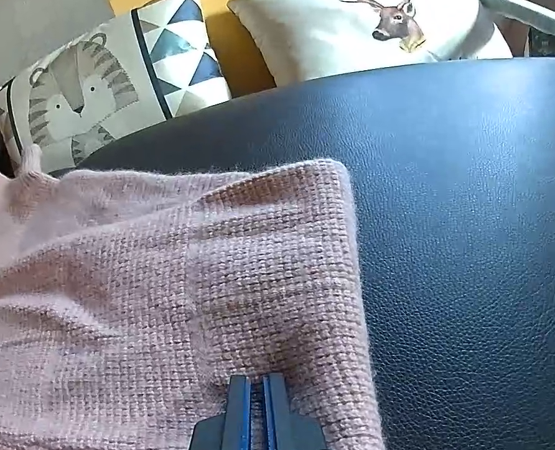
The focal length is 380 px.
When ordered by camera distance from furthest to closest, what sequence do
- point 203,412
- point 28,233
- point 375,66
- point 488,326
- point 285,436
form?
point 375,66
point 28,233
point 488,326
point 203,412
point 285,436

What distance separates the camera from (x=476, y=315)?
0.139m

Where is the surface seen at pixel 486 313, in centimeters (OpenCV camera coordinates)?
(8.8, 3.3, 13.8)

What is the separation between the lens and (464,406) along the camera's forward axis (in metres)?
0.114

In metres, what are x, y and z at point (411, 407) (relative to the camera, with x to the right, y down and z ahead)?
(0.049, 0.063, 0.119)

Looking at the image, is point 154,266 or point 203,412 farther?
point 154,266

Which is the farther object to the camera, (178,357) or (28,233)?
(28,233)

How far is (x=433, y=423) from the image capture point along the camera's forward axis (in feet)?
0.369

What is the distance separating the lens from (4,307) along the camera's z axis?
0.168 m

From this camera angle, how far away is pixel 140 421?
0.109 metres

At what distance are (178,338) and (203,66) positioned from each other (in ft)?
2.155

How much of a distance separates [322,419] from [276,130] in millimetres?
216

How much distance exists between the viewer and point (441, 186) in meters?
0.199

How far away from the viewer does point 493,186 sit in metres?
0.191

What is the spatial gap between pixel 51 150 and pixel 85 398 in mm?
716

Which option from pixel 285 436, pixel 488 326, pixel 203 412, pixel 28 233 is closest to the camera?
pixel 285 436

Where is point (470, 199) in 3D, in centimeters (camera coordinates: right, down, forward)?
(10.4, -1.7, 18.7)

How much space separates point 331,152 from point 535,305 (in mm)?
152

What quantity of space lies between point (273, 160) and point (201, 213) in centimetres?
8.4

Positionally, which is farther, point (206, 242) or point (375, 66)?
point (375, 66)

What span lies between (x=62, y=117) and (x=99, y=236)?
627 mm

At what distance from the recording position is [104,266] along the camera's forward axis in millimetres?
166

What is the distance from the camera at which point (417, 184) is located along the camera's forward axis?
0.204m
